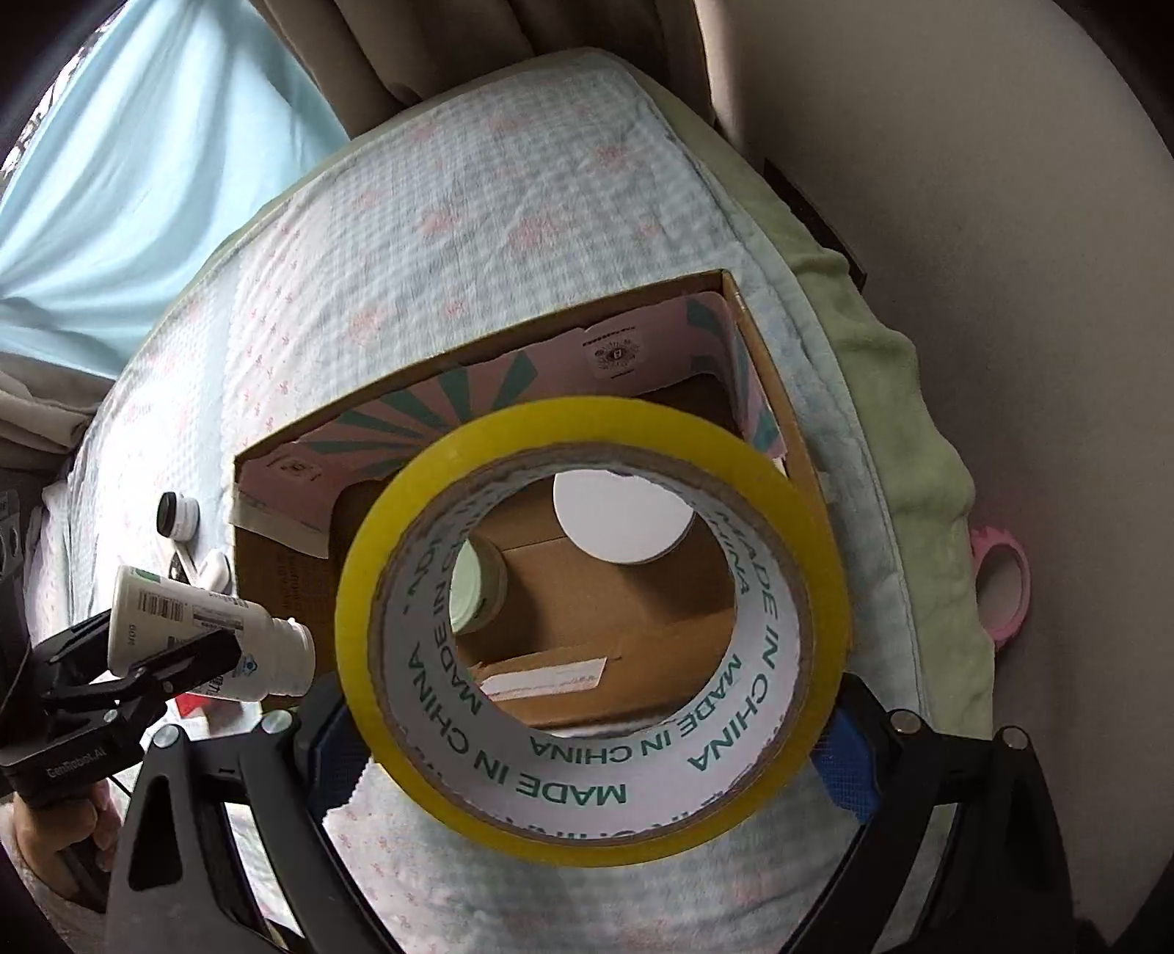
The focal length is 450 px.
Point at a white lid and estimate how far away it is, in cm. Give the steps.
Pixel: (624, 514)
Edge pixels: (554, 507), (686, 530)
Span in the image = sqrt((686 - 554)^2 + (530 - 507)^2) = 134 px
Actual span: about 6.3 cm
Distance = focal length * actual span / span in the image = 450 * 6.3 / 134 = 21.2 cm
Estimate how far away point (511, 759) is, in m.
0.095
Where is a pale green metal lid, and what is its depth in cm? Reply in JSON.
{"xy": [478, 579], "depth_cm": 23.5}
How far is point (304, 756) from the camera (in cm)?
6.0
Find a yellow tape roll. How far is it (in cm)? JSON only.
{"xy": [587, 837], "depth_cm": 7.6}
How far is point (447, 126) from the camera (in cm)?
37.1
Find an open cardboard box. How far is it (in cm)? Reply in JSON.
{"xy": [792, 438], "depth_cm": 15.4}
